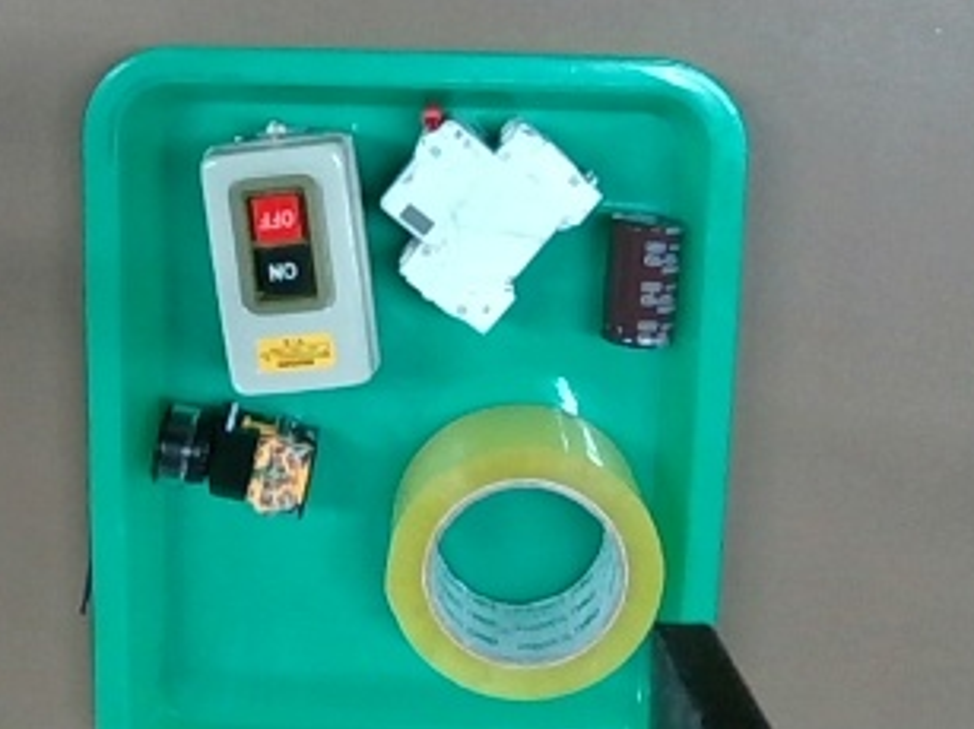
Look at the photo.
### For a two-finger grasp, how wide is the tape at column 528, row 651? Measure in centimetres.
About 10.8 centimetres.

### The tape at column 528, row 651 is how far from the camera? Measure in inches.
Maybe 20.0 inches.

